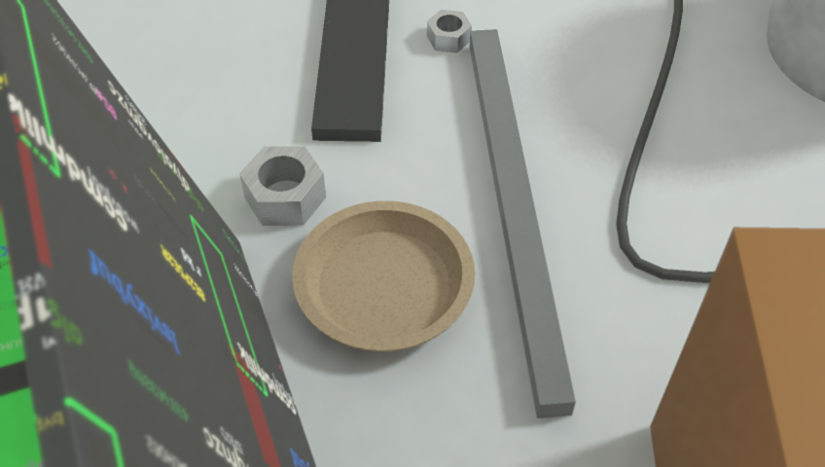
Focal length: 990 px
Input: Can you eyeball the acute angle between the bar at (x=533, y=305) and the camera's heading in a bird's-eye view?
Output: 5 deg.
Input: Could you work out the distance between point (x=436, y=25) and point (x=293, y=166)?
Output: 3.6 in.
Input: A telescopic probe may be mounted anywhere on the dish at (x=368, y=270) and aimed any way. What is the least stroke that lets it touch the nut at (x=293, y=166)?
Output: 0.4 in.
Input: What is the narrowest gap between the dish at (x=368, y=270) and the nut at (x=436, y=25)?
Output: 3.5 in.
